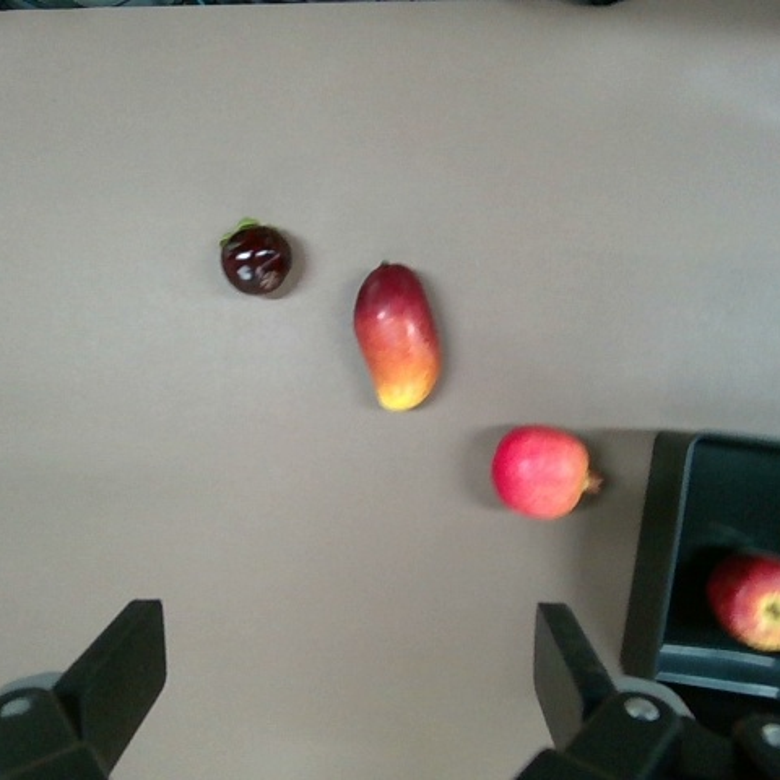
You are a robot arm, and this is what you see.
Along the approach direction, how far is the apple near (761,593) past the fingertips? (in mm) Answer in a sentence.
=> Along where the gripper points, the separation between its tips and the apple near (761,593) is 307 millimeters.
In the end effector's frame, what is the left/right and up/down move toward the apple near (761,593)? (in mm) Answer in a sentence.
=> To line the gripper up with the apple near (761,593) in its own frame, it should move 296 millimeters right and 116 millimeters down.
